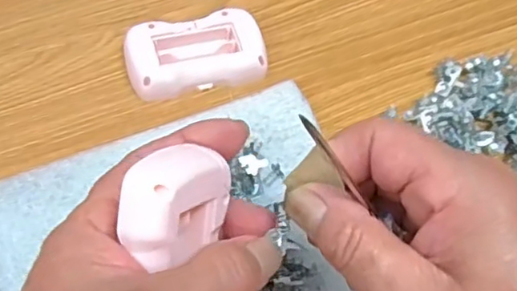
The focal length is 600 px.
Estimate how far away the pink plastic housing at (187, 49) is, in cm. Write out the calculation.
Endpoints: (125, 65), (263, 40)
Real size ≈ 8.9 cm
Apparent size = √((263 − 125)² + (65 − 40)²) = 140 px
Depth = focal length × real size / apparent size = 600 × 8.9 / 140 = 38.1 cm
